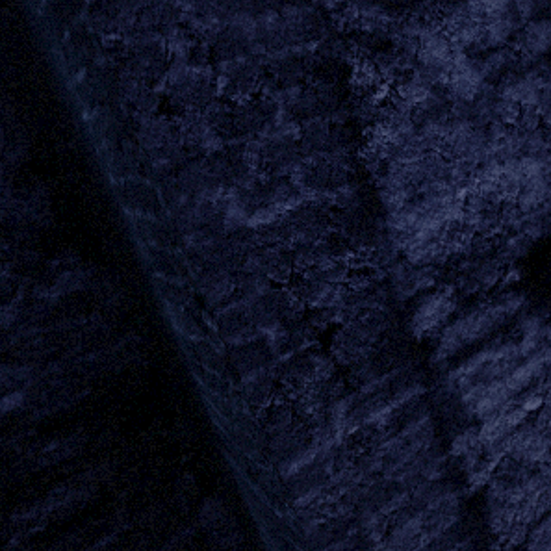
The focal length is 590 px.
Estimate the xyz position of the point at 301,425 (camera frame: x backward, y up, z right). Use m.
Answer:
(-1.32, -0.34, 0.07)

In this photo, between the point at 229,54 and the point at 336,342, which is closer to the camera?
the point at 229,54

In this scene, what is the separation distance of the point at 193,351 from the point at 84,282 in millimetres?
569

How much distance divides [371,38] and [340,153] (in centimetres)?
28

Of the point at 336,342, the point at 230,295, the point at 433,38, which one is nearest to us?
the point at 230,295

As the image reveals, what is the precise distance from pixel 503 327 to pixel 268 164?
2.57 ft

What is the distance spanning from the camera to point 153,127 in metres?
1.21

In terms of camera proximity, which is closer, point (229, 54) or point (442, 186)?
point (229, 54)

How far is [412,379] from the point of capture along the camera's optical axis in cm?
144

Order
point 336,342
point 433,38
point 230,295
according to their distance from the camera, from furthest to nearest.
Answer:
1. point 433,38
2. point 336,342
3. point 230,295

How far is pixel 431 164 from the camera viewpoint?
1463 millimetres

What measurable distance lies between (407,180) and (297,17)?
43 cm

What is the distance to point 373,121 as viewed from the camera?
1400 millimetres

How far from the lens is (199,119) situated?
1.25m

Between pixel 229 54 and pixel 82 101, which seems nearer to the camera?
pixel 229 54

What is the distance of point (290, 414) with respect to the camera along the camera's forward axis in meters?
1.31

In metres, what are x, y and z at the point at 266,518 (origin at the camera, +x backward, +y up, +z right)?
(-1.59, -0.66, -0.02)

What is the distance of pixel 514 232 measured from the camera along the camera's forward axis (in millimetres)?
1571

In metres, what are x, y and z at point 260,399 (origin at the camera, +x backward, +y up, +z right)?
(-1.28, -0.27, -0.02)

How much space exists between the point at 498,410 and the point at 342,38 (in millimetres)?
1029

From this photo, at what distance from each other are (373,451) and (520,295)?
62 centimetres

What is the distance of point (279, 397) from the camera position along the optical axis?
1300 mm

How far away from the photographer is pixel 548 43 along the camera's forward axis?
5.32 ft
